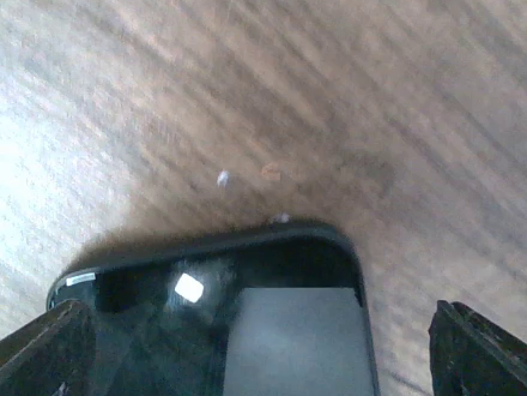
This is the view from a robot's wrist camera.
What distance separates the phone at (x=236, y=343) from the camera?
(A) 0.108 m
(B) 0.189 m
(A)
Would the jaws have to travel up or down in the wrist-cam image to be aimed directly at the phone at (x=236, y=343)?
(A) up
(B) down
(B)
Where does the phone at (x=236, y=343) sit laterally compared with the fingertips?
Left by 0.006 m.
